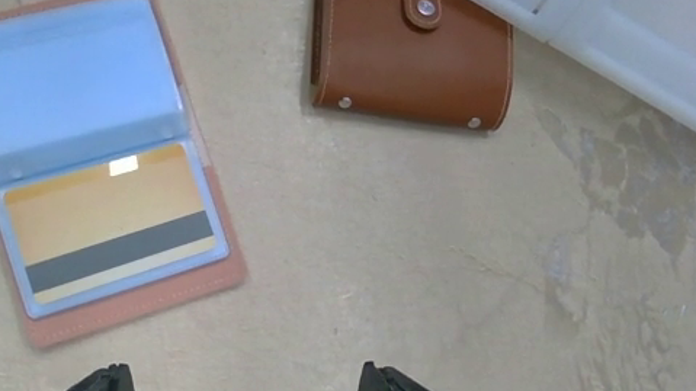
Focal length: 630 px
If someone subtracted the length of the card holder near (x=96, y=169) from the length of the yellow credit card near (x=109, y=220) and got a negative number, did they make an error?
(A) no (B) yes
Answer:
A
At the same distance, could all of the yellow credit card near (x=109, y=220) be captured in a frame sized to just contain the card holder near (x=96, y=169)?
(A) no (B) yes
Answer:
B
